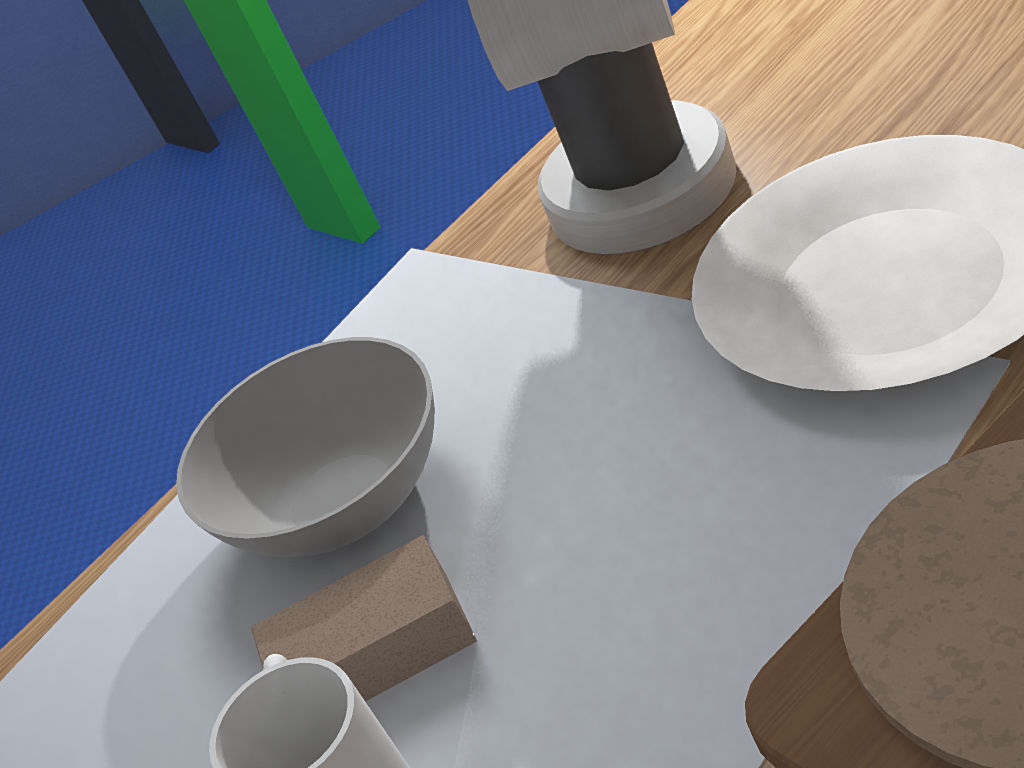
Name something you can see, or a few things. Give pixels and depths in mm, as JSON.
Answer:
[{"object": "plate", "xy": [871, 266], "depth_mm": 884}, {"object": "bowl", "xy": [311, 448], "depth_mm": 934}]

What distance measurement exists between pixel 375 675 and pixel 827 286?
13.68 inches

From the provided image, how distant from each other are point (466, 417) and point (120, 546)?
9.24 inches

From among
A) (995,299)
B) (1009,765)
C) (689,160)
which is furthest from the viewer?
(689,160)

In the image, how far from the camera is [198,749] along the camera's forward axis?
0.795 metres

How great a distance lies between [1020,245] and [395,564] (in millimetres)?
392

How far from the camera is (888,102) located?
1.009 metres

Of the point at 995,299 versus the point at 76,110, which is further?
the point at 76,110

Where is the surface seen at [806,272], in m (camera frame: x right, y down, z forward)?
(0.176, -0.067, 0.901)

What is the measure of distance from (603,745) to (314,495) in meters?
0.278

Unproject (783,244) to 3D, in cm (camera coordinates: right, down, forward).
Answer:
(16.6, -8.5, 92.1)

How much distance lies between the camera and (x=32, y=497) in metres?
2.490

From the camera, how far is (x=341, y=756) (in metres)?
0.633

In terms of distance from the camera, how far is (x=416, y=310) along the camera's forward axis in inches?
40.20

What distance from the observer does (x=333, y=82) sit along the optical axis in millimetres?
3235

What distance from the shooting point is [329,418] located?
0.936m

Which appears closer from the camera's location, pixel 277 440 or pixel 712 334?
pixel 712 334

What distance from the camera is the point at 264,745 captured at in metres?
0.690
